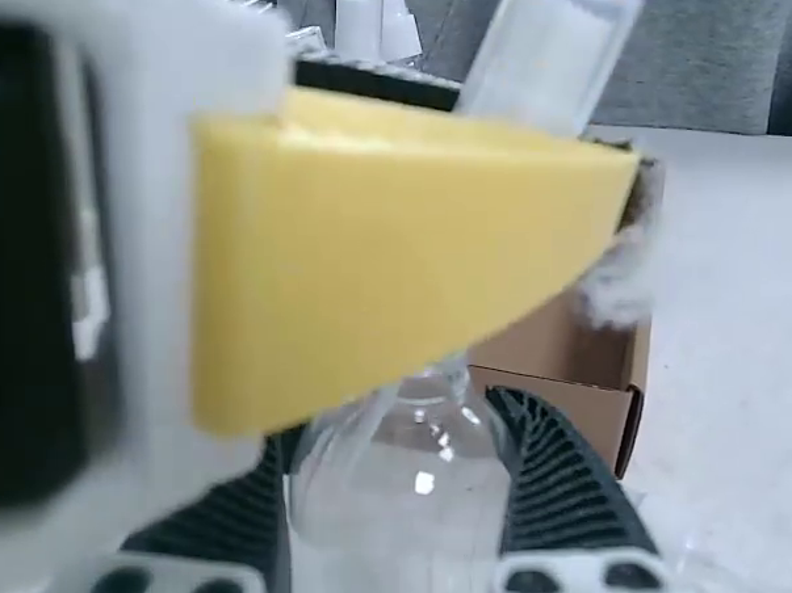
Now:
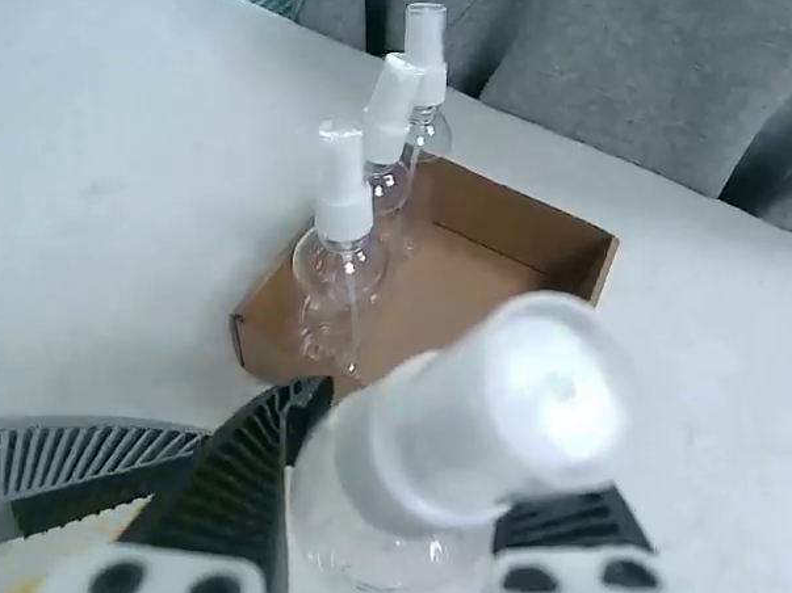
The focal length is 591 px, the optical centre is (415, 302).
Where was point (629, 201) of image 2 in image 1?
[667, 161]
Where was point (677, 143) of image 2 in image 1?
[698, 85]
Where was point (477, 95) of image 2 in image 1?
hidden
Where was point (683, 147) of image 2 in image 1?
[707, 87]
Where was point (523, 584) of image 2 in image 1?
on the gripper
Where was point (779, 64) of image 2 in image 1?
out of view
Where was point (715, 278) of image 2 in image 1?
out of view
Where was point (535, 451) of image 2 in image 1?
moved
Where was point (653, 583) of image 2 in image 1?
on the gripper
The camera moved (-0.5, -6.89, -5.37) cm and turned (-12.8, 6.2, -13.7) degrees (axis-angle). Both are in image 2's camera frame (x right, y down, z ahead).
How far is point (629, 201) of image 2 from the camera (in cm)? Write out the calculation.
Same point in image 1: (667, 161)
Lens distortion: small
Corrected for the turn = (667, 161) rotated by (12.8, -6.2, 13.7) degrees = (652, 82)
Disparity in y = 82 - 201 = -119 px
Pixels from centre = 82 - 302 = -220 px
Depth = (focal length * move down - pixels from centre * move ahead) / disparity = (591 * (-6.89) - (-220) * (-5.37)) / (-119) = (-4071.99 - 1181.4) / (-119) = -5253.39 / (-119) = 44.1 cm
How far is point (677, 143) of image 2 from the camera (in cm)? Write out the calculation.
Same point in image 1: (698, 85)
Lens distortion: small
Corrected for the turn = (698, 85) rotated by (12.8, -6.2, 13.7) degrees = (707, 10)
Disparity in y = 10 - 143 = -133 px
Pixels from centre = 10 - 302 = -292 px
Depth = (focal length * move down - pixels from centre * move ahead) / disparity = (591 * (-6.89) - (-292) * (-5.37)) / (-133) = (-4071.99 - 1568.04) / (-133) = -5640.03 / (-133) = 42.4 cm
